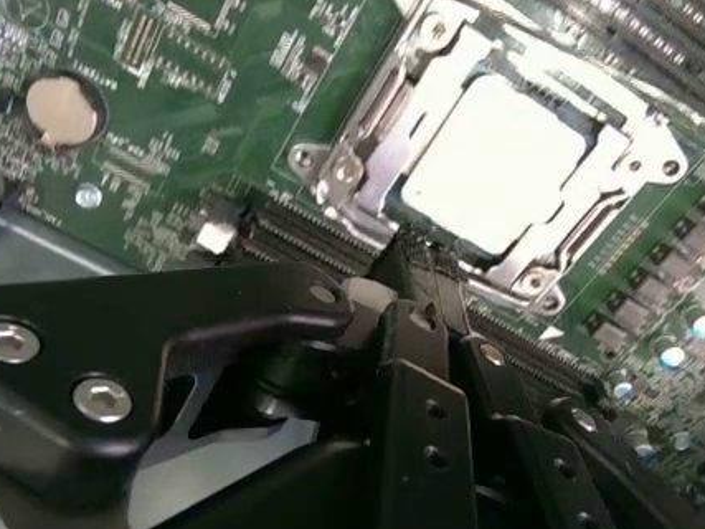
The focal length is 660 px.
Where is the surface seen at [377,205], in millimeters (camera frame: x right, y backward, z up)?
(7, -198, 17)

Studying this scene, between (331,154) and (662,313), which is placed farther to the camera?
(662,313)

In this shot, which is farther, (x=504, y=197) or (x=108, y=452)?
(x=504, y=197)

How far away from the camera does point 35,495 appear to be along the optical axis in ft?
0.220

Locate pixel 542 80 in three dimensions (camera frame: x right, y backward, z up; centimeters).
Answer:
(5.2, -18.1, 5.0)

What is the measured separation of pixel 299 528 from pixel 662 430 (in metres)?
0.214

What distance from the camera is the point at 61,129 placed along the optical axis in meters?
0.192

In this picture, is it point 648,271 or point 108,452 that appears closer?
point 108,452

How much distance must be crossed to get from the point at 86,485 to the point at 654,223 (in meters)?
0.186

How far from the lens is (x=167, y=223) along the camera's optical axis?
0.694 feet

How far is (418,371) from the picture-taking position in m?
0.098

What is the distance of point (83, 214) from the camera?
0.212 metres

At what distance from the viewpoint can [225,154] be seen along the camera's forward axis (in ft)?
0.656

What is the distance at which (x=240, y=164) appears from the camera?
201mm

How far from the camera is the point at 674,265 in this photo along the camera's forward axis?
0.663 ft

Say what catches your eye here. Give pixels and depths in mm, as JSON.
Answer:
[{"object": "round coin battery", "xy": [65, 111], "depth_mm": 190}, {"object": "green motherboard", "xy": [160, 101], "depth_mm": 194}, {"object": "cpu", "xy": [504, 166], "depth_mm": 189}]

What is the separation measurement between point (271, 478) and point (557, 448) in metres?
0.045
